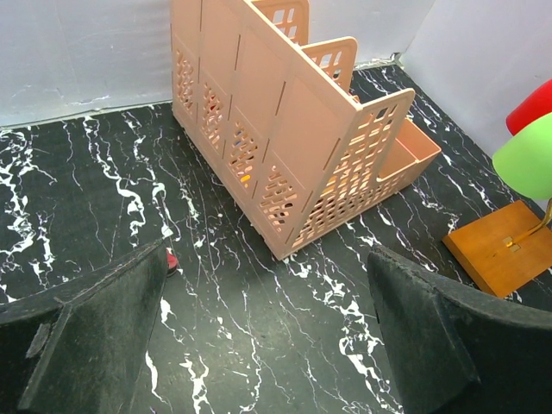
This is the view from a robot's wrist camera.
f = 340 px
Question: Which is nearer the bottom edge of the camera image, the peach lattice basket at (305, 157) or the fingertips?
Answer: The fingertips are closer to the bottom edge than the peach lattice basket at (305, 157).

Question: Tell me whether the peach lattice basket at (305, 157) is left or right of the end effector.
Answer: The peach lattice basket? right.

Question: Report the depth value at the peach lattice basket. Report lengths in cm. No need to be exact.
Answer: Somewhere near 33 cm.

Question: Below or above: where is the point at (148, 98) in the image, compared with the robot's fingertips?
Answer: In the image, the point at (148, 98) is above the robot's fingertips.

